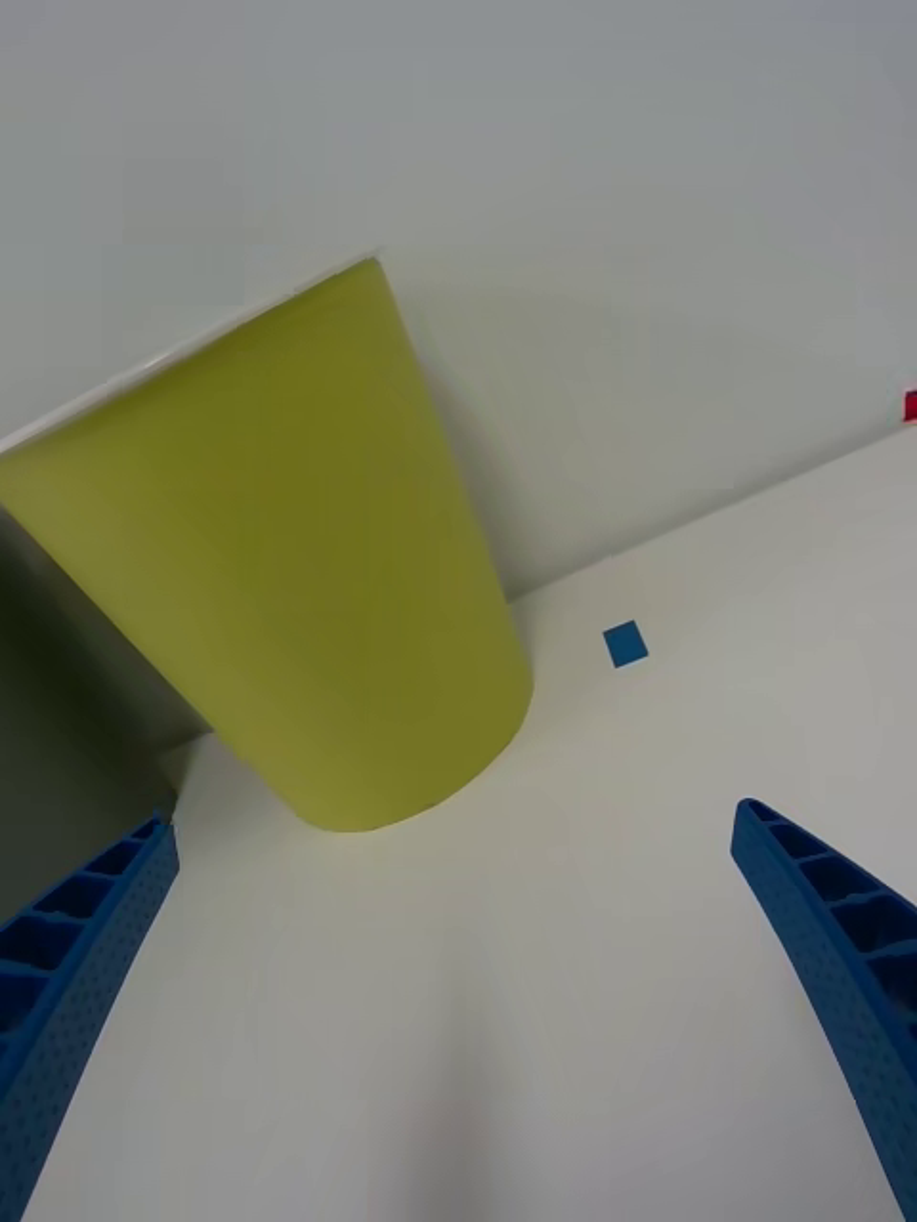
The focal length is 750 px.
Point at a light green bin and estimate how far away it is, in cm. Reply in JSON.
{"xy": [308, 575], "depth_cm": 29.4}
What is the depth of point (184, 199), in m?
0.383
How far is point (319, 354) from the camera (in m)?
0.265
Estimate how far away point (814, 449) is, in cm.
47.7
